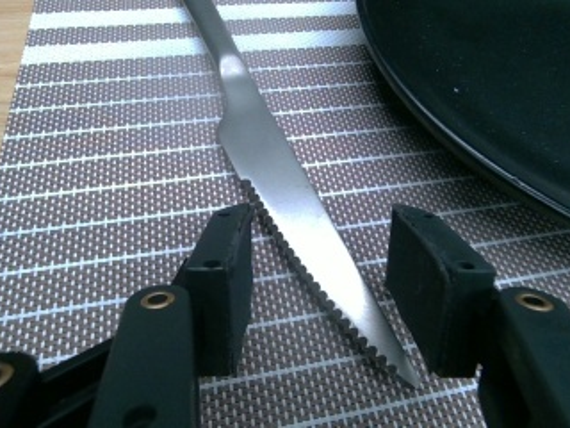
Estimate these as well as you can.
Question: I'd like to know which is nearer the camera: the striped placemat at (111, 179) or the spot at pixel (171, 63).
Answer: The striped placemat at (111, 179).

Question: I'd like to know which is nearer the camera: the table knife at (298, 205) or the spot at pixel (547, 56).
Answer: The table knife at (298, 205).

Question: I'd like to know which is nearer the camera: the spot at pixel (130, 115) or the spot at pixel (123, 268).
Answer: The spot at pixel (123, 268).

Question: I'd like to know which is nearer the camera: the spot at pixel (547, 134) or the spot at pixel (337, 63).
Answer: The spot at pixel (547, 134).

Question: Any idea how far the table knife at (298, 205) is from the striped placemat at (111, 179)? A rough figure will do.
Answer: About 6 cm.

